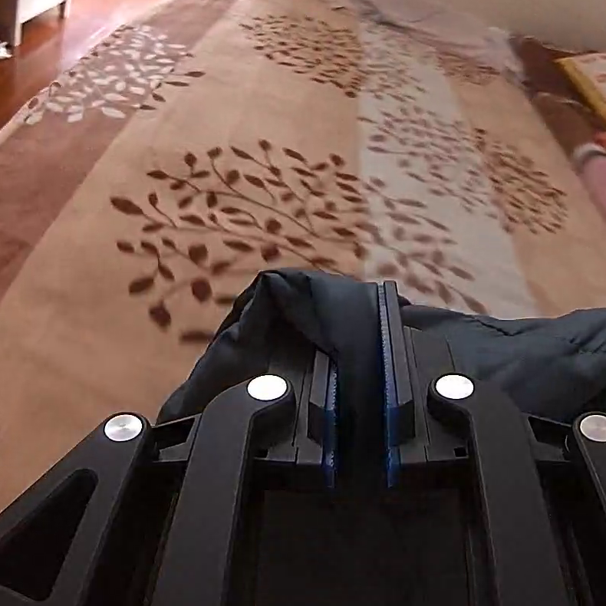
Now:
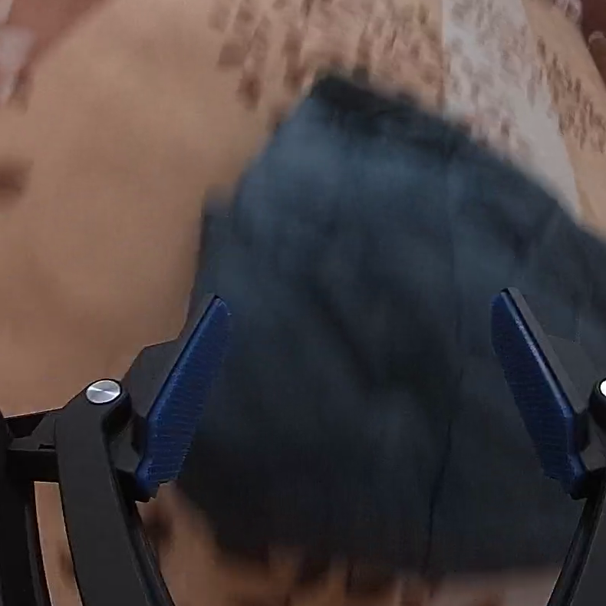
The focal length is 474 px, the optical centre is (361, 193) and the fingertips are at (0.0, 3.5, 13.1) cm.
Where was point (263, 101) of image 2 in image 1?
[176, 317]
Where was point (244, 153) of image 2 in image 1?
[164, 373]
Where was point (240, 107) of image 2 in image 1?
[155, 329]
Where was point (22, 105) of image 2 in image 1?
out of view
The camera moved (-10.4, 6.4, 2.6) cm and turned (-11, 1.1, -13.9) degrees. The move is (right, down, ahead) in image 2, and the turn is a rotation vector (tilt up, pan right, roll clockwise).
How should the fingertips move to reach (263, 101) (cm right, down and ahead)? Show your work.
Same point in image 1: (176, 317)
Lens distortion: too large to triangulate
Depth by eye ≈ 35.7 cm
Right of the camera ≈ -7.6 cm
Down from the camera ≈ -7.1 cm
From the fingertips = (right, down, depth) - fingertips = (-7.6, -7.1, 35.7) - (0.0, 3.5, 13.1) = (-7.6, -10.6, 22.6) cm
Between the fingers? no
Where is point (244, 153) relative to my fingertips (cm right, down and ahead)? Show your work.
Same point in image 1: (164, 373)
Lens distortion: too large to triangulate
Depth by eye ≈ 32.2 cm
Right of the camera ≈ -8.1 cm
Down from the camera ≈ -2.8 cm
From the fingertips = (right, down, depth) - fingertips = (-8.1, -2.8, 32.2) - (0.0, 3.5, 13.1) = (-8.1, -6.3, 19.1) cm
Between the fingers? no
